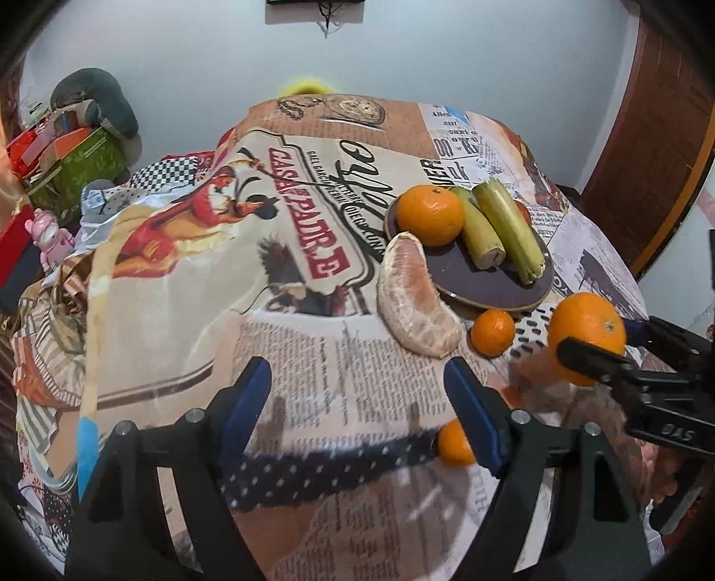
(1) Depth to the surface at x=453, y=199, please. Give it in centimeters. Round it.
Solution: 25
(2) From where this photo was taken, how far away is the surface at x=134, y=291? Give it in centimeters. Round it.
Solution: 18
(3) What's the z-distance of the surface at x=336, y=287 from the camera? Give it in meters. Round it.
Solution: 0.23
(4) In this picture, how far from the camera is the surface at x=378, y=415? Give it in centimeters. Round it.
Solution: 16
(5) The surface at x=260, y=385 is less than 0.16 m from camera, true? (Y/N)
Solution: Y
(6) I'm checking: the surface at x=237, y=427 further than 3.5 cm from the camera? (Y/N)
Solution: Y
